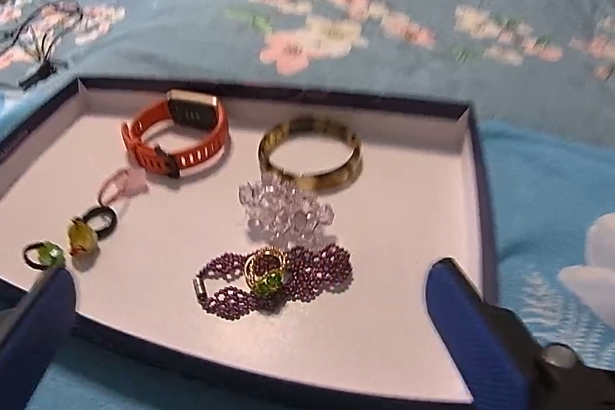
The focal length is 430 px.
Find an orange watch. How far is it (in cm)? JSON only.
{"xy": [193, 110], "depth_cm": 28.9}
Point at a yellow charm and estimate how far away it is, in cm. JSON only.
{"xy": [84, 240], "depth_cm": 21.3}
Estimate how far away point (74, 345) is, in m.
0.17
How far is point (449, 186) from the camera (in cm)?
22.8
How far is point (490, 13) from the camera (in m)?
0.70
